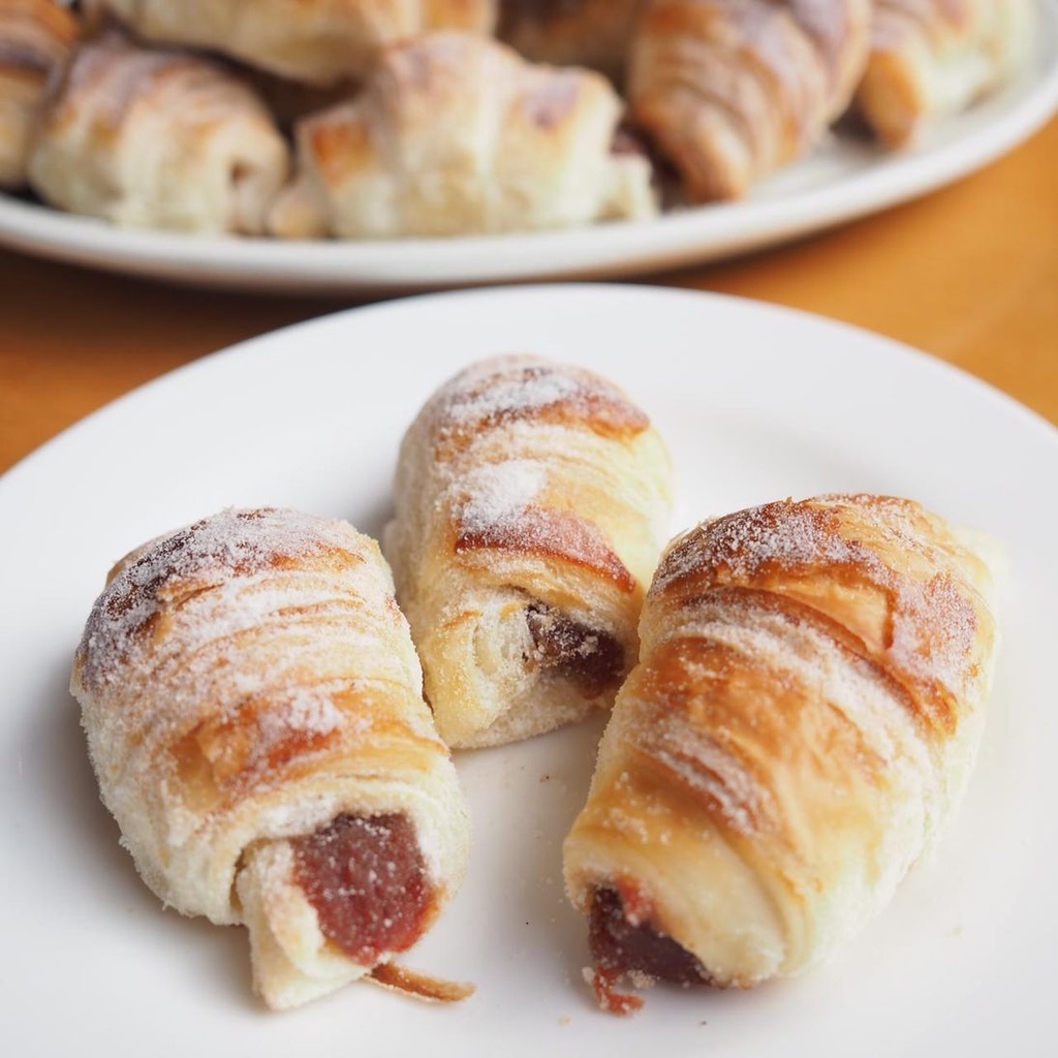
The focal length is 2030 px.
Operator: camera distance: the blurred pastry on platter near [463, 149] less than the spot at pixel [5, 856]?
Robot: no
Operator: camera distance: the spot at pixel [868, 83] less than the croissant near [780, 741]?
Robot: no
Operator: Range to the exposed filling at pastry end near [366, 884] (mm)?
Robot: ~242 mm
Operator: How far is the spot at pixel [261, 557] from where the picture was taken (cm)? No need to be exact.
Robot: ~26 cm
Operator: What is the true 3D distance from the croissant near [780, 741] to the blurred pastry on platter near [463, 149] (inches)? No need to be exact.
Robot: ~7 in
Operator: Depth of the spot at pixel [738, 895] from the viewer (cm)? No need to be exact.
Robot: ~23 cm
